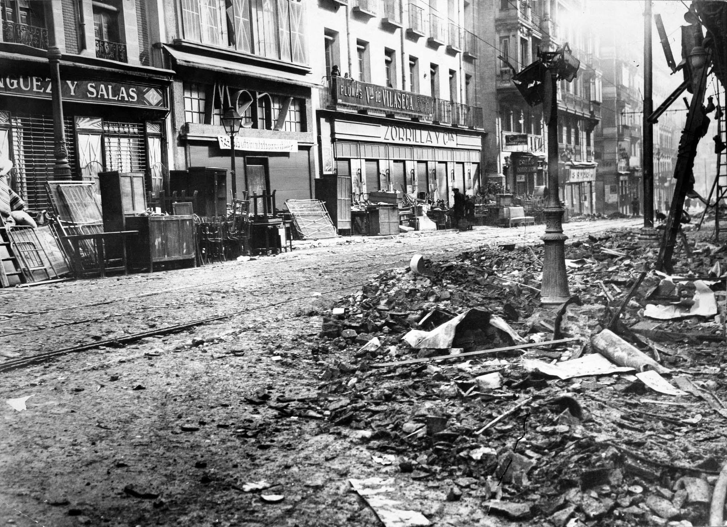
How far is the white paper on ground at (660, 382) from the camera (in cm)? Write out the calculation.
Edges: (635, 375), (687, 394)
True size ≈ 39.8 cm
Apparent size = sqrt((687 - 635)^2 + (394 - 375)^2) = 55 px
Focal length ≈ 680 px
Depth = focal length * true size / apparent size = 680 * 39.8 / 55 = 492.1 cm
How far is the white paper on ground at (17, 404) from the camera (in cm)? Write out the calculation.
Edges: (6, 400), (31, 396)
True size ≈ 18.5 cm
Apparent size = sqrt((31 - 6)^2 + (400 - 396)^2) = 25 px
Depth = focal length * true size / apparent size = 680 * 18.5 / 25 = 503.2 cm
